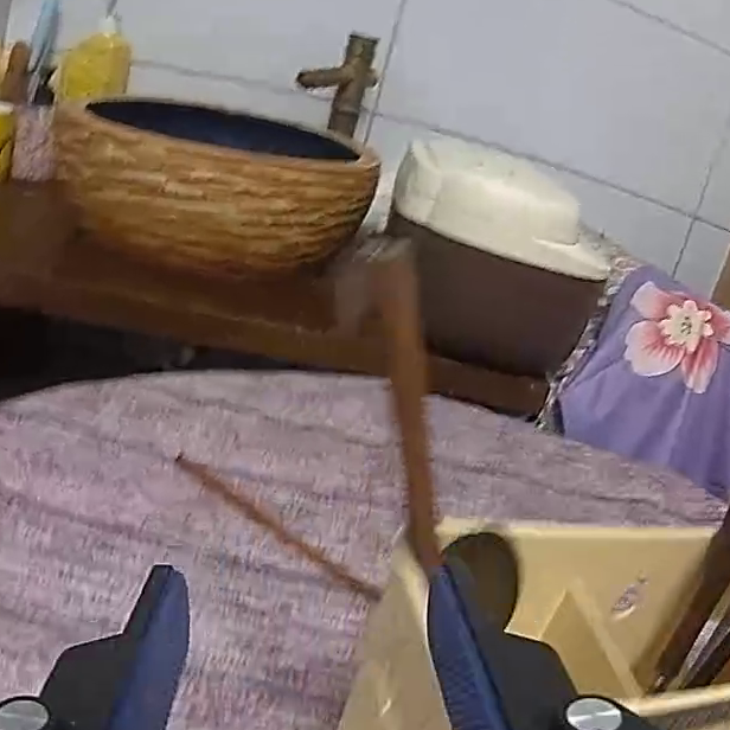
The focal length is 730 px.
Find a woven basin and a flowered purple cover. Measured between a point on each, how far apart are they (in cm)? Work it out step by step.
Woven basin: pixel (198, 189), depth ≈ 66.8 cm
Flowered purple cover: pixel (685, 386), depth ≈ 70.6 cm
Gap across the image ≈ 54.2 cm
Depth gap = 70.6 - 66.8 = 3.8 cm
Straight-line distance = sqrt(gap across the image^2 + depth gap^2) = sqrt(54.2^2 + 3.8^2) = 54.3 cm
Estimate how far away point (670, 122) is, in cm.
104.3
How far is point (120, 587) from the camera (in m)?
0.350
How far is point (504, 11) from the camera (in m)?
0.969
